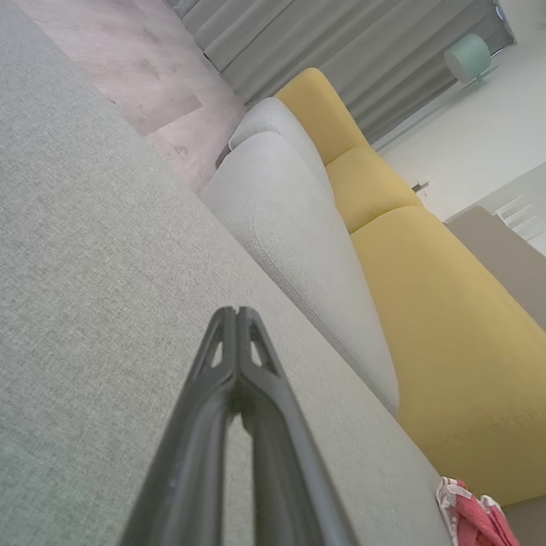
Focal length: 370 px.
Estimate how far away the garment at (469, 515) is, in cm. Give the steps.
Actual size ≈ 6.6 cm
Edges: (449, 524), (497, 504)
Size in pixels = √((497 − 449)² + (524 − 504)²) = 52 px
Depth = focal length × actual size / size in pixels = 370 × 6.6 / 52 = 47.0 cm
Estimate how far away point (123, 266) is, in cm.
22.2
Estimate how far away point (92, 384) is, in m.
0.166
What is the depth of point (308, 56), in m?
3.058
